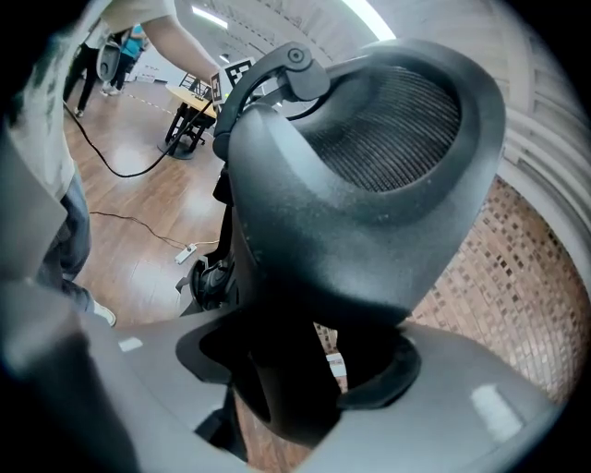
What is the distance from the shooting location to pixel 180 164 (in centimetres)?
140.1

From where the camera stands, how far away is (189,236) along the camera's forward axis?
3.500 ft

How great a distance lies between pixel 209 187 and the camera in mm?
1626

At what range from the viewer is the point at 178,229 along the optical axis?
1010mm

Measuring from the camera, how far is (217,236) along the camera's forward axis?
4.305ft

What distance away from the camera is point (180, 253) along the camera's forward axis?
90.6 centimetres

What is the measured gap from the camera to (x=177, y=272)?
2.700 ft

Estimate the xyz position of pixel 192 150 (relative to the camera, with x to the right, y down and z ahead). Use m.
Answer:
(-1.638, -1.348, 1.679)

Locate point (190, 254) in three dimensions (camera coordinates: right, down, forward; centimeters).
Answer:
(-87.2, 15.2, 97.9)

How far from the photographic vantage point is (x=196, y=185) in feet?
4.782

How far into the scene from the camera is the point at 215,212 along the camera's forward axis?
1.473 meters
